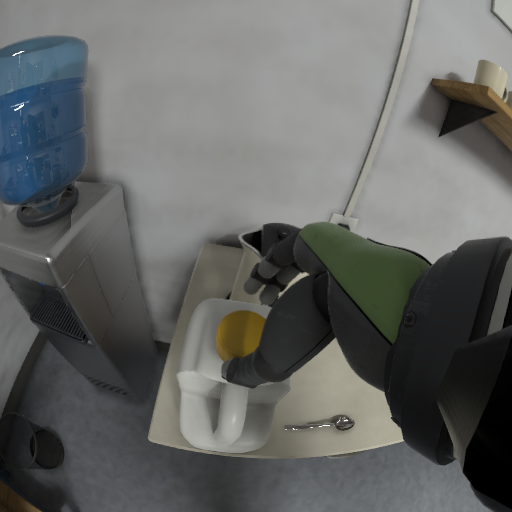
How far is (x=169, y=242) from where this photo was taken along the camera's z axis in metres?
0.712

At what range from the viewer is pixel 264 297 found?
0.203 meters

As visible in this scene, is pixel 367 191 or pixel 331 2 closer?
pixel 331 2

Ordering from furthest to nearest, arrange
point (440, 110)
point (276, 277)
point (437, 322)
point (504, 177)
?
point (504, 177)
point (440, 110)
point (276, 277)
point (437, 322)

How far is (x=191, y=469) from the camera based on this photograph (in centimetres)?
74.2

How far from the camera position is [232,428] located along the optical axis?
0.538ft

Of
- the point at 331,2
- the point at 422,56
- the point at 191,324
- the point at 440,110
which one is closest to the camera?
the point at 191,324

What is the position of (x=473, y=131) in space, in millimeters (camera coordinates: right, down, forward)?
(618, -353, 402)

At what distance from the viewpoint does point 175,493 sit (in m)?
0.628

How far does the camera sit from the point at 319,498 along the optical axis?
0.682 metres

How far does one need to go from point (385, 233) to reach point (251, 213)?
412mm

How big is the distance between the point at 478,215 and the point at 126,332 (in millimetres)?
1326

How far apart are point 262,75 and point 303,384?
646 mm

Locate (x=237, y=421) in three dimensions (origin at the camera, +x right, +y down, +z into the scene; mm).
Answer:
(-16, 140, 166)

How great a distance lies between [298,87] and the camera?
1.380 ft

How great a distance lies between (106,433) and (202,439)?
3.500 ft

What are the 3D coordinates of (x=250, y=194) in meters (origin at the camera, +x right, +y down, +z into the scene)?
(-0.014, -0.159, 0.600)

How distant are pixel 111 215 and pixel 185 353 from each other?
49.4 centimetres

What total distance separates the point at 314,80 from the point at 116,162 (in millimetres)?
542

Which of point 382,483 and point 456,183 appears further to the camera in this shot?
point 382,483

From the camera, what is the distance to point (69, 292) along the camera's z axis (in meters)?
0.396

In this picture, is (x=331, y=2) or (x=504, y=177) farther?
(x=504, y=177)

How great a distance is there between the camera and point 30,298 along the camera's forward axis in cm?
49.3
